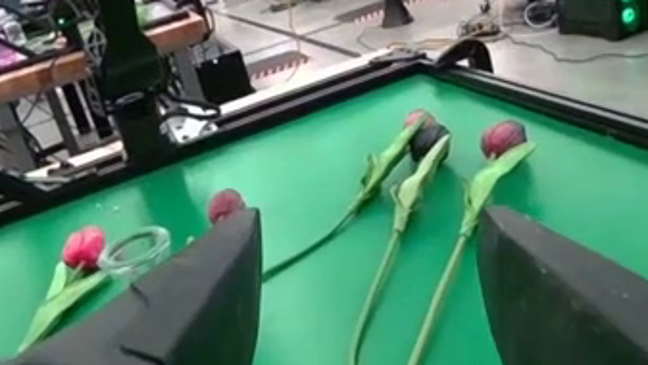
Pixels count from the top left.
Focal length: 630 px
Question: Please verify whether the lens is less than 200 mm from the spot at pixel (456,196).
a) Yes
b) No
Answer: b

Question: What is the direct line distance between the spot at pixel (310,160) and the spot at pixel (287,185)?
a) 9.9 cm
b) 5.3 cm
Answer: b

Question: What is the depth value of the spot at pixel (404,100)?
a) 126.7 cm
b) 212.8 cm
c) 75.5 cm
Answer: c

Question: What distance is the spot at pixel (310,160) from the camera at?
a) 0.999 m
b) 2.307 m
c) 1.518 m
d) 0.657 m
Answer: d

